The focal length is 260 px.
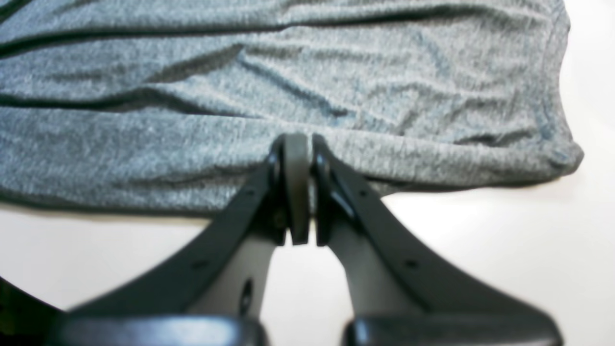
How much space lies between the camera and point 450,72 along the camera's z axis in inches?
8.78

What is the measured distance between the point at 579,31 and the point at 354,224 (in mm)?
323

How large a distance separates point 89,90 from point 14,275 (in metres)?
0.144

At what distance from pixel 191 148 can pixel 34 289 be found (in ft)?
0.467

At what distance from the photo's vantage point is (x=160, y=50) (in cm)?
22.4

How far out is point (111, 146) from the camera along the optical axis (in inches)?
7.94

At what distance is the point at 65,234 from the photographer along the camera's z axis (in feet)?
0.631

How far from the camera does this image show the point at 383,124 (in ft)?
0.681

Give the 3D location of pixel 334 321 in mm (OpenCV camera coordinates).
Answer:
(17, 102, 181)

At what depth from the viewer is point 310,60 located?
223mm

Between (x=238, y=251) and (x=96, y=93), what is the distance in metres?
0.230

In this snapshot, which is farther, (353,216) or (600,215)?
(600,215)

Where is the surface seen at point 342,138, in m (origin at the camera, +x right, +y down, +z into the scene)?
(0.024, -0.026, 0.195)

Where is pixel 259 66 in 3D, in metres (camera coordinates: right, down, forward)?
(-0.041, -0.089, 0.217)

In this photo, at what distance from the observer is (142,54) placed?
22.1cm

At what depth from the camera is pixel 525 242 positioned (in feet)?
0.621

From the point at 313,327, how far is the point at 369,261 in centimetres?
14.2

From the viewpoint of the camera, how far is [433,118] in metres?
0.218

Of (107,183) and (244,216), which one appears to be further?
(107,183)

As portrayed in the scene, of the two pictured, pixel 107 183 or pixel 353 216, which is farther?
pixel 107 183

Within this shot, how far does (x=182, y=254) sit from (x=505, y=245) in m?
0.216
